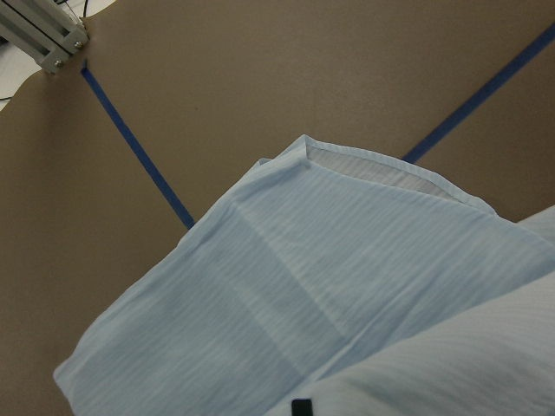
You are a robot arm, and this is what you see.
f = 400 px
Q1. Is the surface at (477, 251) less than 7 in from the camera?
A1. No.

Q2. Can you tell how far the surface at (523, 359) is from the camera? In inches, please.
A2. 7.2 in.

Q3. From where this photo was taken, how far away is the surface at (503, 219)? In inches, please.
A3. 11.0 in.

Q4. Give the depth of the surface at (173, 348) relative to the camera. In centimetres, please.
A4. 32.9 cm.

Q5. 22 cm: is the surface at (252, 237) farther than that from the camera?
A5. Yes.

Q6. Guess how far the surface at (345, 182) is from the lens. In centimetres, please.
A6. 32.5 cm.

